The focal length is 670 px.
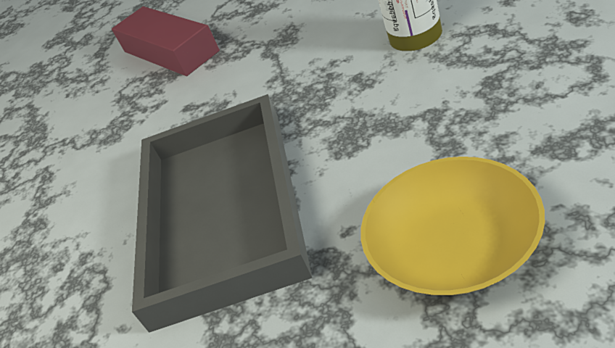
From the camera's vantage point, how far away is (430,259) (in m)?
0.398

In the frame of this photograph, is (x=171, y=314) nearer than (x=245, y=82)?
Yes

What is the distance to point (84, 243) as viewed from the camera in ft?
1.695

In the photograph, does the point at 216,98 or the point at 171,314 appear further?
the point at 216,98

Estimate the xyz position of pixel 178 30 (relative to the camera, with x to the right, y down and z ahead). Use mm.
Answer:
(-128, -143, 661)

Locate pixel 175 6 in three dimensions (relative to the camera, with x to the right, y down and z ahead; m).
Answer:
(-0.155, -0.196, 0.780)

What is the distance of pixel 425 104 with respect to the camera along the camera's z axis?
1.675ft

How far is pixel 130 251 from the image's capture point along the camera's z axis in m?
0.493

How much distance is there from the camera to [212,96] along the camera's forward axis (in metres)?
0.614

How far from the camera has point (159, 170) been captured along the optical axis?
544mm

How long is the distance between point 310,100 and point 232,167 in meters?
0.092

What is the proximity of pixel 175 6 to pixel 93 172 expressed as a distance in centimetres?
28.0

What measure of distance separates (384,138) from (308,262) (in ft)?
0.398

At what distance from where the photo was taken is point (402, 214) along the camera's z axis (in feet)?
1.398

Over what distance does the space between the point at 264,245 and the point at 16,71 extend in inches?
19.31

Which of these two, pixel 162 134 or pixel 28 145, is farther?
pixel 28 145

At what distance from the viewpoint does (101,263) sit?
1.619 feet
